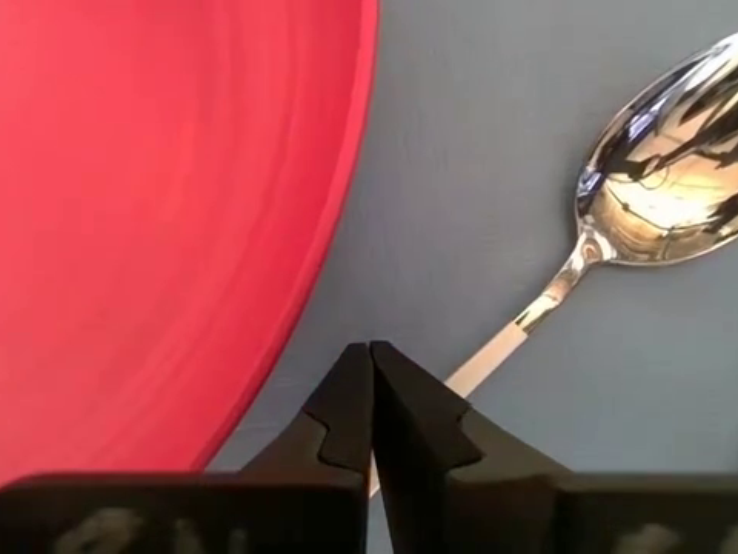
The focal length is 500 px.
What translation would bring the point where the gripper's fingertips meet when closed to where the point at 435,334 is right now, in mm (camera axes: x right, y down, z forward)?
(14, -6, 1)

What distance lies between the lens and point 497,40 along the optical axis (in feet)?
0.373

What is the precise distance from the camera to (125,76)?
0.409ft

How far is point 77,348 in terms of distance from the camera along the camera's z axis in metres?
0.124

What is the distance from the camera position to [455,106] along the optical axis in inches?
4.43

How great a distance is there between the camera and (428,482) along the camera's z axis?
0.212ft

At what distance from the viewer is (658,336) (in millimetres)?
111

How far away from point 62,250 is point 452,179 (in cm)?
10.1

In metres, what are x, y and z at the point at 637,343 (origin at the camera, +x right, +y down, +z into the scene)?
(0.057, 0.014, 0.111)

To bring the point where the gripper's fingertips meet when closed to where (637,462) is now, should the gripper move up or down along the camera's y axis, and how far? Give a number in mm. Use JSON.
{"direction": "down", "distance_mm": 21}

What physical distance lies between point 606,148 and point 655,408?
0.056m

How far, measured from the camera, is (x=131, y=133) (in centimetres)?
12.5

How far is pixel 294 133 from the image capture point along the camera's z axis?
119 mm

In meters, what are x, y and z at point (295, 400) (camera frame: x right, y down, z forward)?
(-0.017, 0.028, 0.111)

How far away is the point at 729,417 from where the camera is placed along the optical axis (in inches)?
4.35

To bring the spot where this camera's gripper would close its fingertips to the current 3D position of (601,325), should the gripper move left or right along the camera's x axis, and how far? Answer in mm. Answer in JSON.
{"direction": "right", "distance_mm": 49}

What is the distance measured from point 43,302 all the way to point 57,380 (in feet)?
0.069

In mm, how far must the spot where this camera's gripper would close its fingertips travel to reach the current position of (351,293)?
16

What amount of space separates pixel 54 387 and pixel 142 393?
0.025 meters

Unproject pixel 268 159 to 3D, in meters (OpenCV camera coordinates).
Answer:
(-0.025, -0.029, 0.121)

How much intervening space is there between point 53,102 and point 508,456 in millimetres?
136

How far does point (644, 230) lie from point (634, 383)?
33 mm
